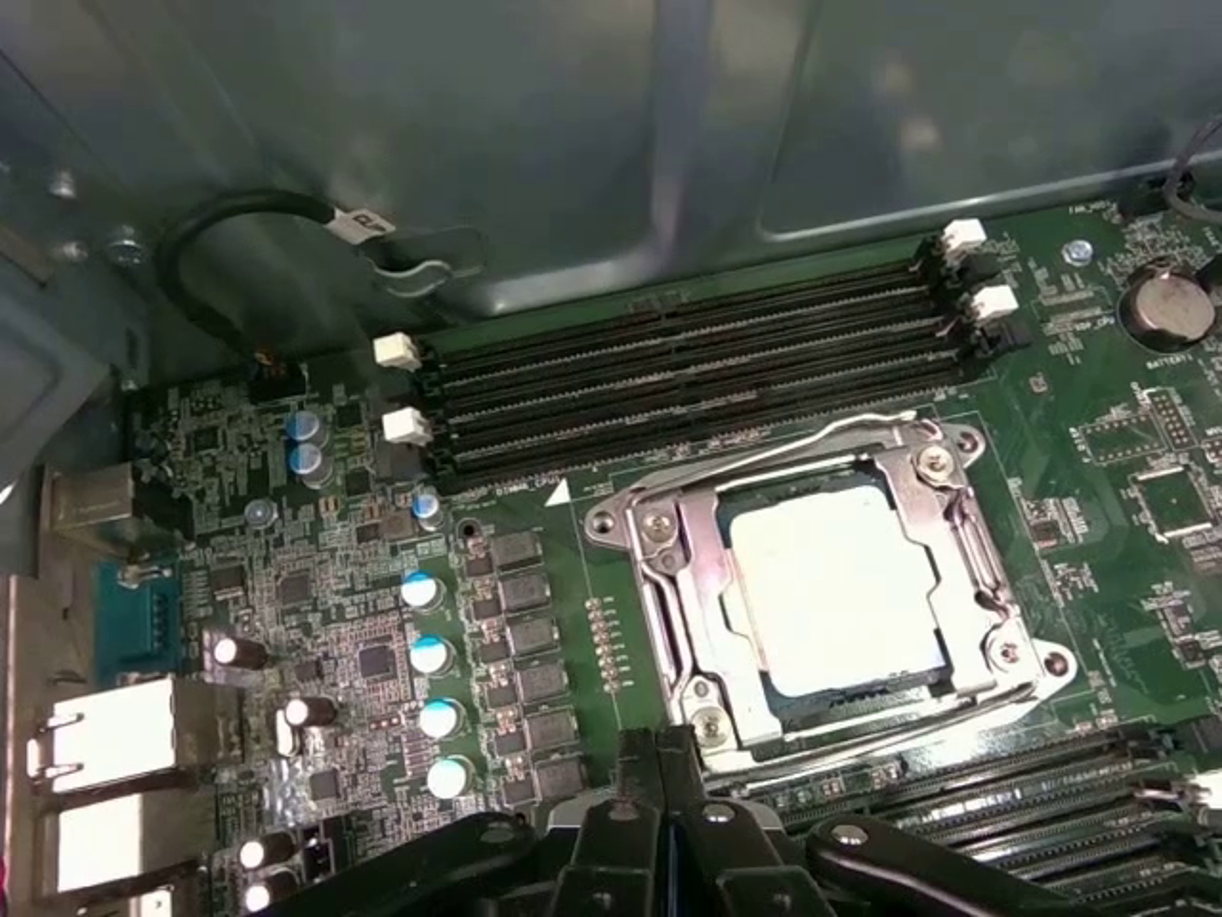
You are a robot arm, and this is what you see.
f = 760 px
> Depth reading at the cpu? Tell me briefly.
Approximately 7 inches.
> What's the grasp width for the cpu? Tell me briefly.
About 2 inches across.
